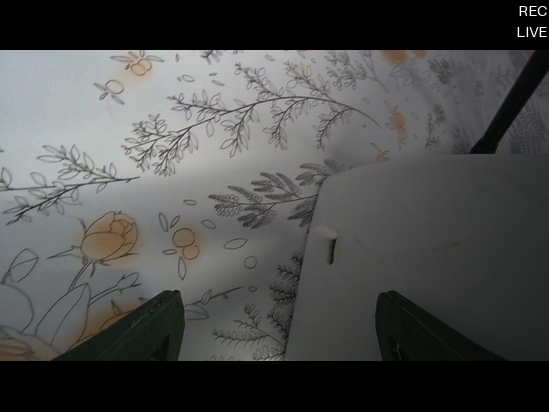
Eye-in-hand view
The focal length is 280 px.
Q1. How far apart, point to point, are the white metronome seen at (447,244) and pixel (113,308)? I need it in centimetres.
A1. Around 12.0 cm.

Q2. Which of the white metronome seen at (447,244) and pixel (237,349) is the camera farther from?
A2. Pixel (237,349).

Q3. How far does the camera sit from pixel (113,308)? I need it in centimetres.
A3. Around 9.8 cm.

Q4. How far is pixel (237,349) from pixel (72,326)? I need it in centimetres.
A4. Around 6.2 cm.

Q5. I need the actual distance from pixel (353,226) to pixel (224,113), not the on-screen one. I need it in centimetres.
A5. Around 8.0 cm.

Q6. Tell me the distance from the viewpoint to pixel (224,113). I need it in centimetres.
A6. Around 13.2 cm.

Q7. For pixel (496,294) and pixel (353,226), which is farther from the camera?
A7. Pixel (353,226).

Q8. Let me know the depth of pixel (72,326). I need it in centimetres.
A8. Around 9.1 cm.

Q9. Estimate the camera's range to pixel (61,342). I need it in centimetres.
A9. Around 8.9 cm.

